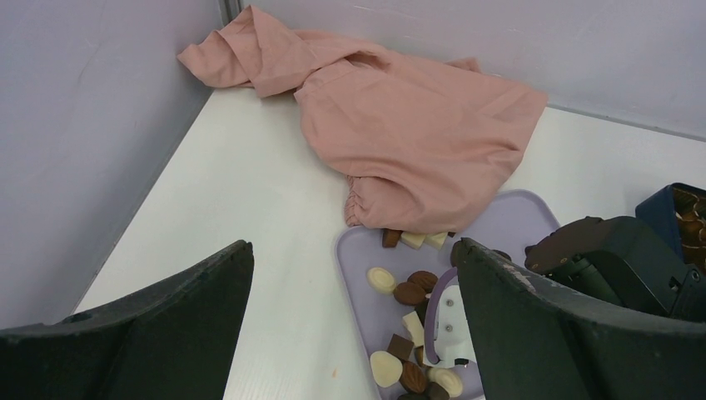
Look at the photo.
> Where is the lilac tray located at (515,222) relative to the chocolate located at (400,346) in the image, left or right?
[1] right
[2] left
[1]
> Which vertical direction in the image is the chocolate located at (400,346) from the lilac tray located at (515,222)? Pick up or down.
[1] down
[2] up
[1]
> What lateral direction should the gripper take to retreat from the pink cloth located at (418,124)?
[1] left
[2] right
[1]
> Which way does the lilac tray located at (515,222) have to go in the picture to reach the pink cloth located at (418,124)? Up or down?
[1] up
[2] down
[1]
